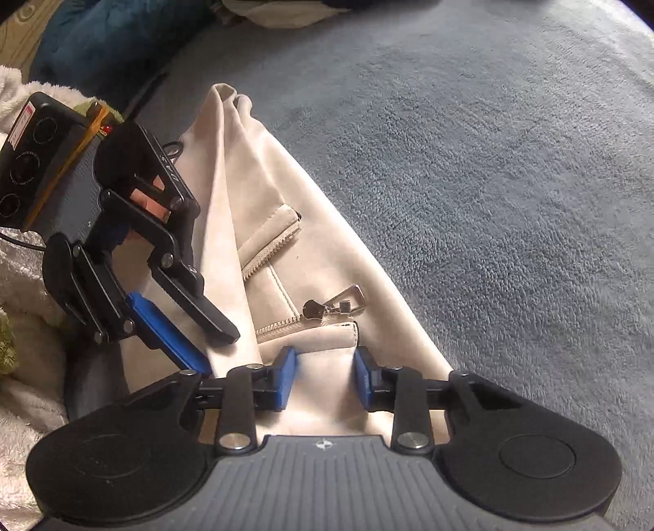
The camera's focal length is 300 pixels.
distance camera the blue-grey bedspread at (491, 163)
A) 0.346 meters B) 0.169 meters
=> B
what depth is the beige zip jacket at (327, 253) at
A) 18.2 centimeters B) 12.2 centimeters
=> A
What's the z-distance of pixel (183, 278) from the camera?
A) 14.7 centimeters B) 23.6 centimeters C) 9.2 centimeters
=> A
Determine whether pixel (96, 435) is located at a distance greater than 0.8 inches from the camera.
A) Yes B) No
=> A
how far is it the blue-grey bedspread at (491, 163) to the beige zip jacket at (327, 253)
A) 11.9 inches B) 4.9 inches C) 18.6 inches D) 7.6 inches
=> B
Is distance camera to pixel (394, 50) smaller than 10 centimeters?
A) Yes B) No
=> B
